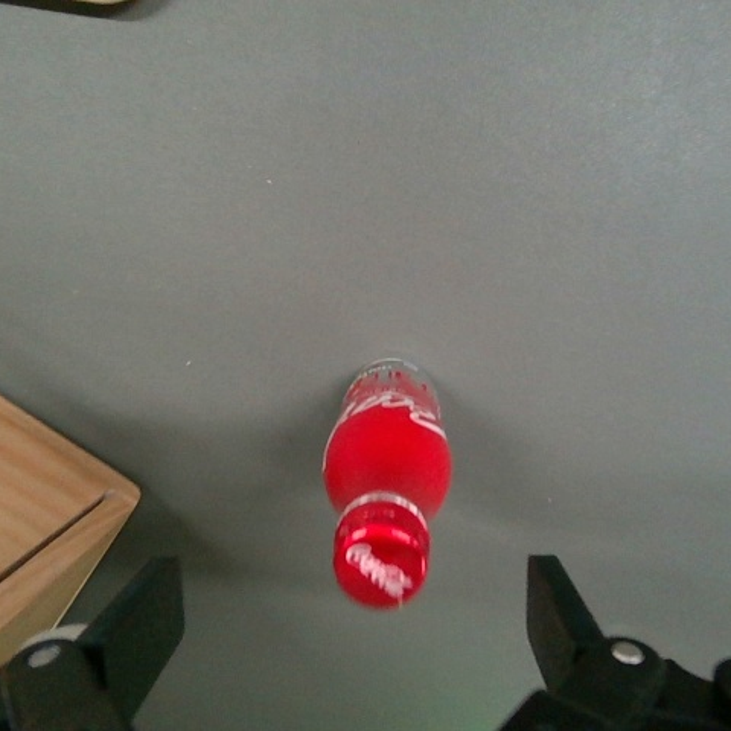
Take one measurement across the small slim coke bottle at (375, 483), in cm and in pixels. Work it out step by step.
Actual size ≈ 4.6 cm
Edges: (325, 483), (448, 483)
Size in the image = 448 - 325 = 123 px
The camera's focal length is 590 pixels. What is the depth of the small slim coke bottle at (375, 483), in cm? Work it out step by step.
Depth = focal length × actual size / size in the image = 590 × 4.6 / 123 = 22.1 cm
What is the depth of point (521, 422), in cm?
35.0
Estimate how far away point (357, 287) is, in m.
0.334
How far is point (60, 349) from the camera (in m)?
0.341
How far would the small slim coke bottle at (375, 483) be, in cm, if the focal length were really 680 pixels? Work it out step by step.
Depth = focal length × actual size / size in the image = 680 × 4.6 / 123 = 25.4 cm
